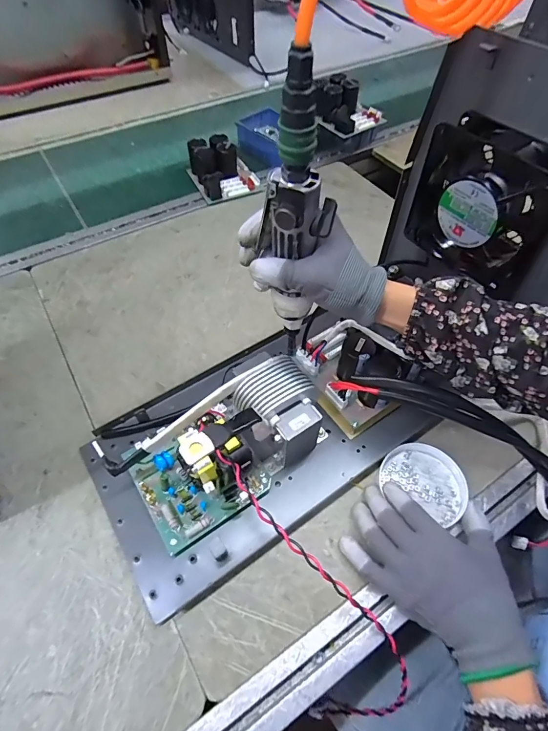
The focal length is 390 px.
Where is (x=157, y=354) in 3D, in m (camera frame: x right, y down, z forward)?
(-0.150, -0.014, 0.502)

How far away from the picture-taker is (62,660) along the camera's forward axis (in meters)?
0.33

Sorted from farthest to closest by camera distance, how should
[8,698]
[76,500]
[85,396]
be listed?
[85,396], [76,500], [8,698]

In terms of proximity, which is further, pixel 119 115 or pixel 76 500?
pixel 119 115

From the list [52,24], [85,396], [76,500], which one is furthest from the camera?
[52,24]

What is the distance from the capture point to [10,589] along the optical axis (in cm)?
35.4

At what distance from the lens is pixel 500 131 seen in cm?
33.7

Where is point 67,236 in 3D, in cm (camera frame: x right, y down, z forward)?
(-33.8, -21.0, 63.7)

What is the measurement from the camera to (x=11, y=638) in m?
0.33

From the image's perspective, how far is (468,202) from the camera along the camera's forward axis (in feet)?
1.16

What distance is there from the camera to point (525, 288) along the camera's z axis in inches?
15.08

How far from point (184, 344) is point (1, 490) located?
0.25 meters

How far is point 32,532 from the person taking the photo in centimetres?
38.2

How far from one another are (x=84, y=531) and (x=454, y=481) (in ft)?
1.24

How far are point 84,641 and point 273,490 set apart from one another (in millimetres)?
204

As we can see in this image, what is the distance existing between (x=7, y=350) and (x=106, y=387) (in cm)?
15.0

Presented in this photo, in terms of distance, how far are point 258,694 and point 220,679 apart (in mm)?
33

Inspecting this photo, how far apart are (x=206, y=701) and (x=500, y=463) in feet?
1.16

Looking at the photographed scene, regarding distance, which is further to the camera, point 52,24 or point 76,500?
point 52,24

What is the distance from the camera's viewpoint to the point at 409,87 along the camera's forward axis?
3.194ft

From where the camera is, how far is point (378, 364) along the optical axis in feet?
1.33

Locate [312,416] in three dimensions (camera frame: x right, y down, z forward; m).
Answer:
(0.037, 0.049, 0.373)

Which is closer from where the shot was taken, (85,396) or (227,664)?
(227,664)
